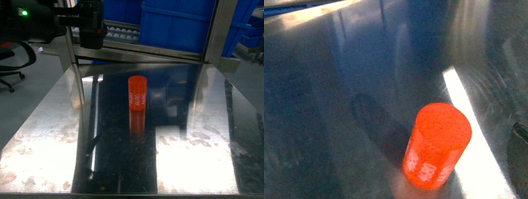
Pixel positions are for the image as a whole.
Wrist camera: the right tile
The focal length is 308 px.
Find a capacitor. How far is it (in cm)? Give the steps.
Position in the image: (436, 144)
Endpoints: (411, 132), (458, 159)
Apparent size = √((458 − 411)² + (159 − 132)²) = 54 px
True size ≈ 4.4 cm
Depth = focal length × true size / apparent size = 308 × 4.4 / 54 = 25.1 cm
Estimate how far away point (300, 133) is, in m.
0.346
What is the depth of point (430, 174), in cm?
27.7
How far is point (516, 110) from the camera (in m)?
0.377
